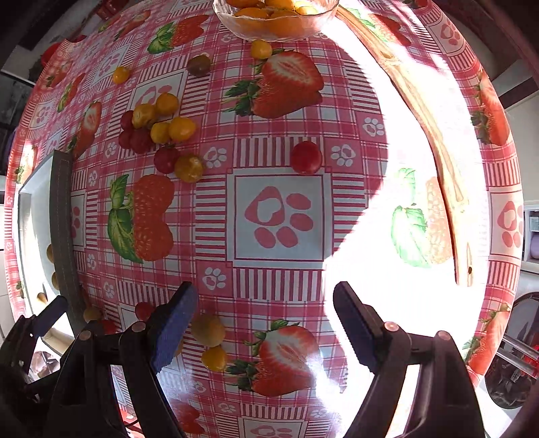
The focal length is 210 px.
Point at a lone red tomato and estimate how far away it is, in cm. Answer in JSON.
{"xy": [306, 157], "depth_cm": 12.9}
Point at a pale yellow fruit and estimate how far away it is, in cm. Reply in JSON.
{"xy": [208, 329], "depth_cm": 13.5}
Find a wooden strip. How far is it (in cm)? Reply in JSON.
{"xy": [428, 135], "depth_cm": 12.6}
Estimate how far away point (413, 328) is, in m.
0.136
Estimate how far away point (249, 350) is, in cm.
15.3
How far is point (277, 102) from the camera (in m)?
0.146
